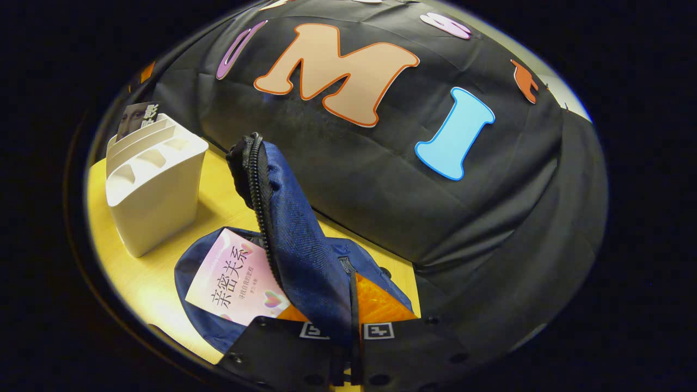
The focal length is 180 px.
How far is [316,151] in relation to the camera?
456 mm

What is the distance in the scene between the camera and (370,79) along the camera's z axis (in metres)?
0.33

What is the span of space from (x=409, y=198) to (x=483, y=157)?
11.41 inches

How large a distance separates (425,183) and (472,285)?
0.63 m

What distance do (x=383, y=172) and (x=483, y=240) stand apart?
1.659 feet

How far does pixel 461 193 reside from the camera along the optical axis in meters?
0.45

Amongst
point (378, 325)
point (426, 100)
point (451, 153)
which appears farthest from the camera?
point (451, 153)

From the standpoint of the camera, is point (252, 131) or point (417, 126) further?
point (252, 131)

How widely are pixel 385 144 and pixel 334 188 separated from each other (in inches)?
8.00

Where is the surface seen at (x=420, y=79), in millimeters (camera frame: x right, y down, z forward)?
(190, -370, 326)

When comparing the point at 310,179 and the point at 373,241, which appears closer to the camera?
the point at 310,179

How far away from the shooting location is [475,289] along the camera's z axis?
531 millimetres

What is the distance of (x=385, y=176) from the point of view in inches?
18.20

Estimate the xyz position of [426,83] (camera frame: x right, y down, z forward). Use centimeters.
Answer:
(20.8, -36.2, 33.1)

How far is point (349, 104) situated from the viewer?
0.38m

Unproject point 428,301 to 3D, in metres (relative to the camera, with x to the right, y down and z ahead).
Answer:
(0.394, 0.563, 0.660)

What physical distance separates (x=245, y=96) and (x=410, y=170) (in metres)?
0.57

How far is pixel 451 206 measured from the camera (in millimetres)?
472

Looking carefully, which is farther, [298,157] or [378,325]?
[298,157]

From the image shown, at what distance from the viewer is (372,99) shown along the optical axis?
1.199 feet

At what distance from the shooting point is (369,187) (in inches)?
19.05

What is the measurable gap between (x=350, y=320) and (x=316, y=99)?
0.49 meters

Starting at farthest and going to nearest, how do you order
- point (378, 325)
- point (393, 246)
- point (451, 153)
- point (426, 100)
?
1. point (393, 246)
2. point (451, 153)
3. point (426, 100)
4. point (378, 325)
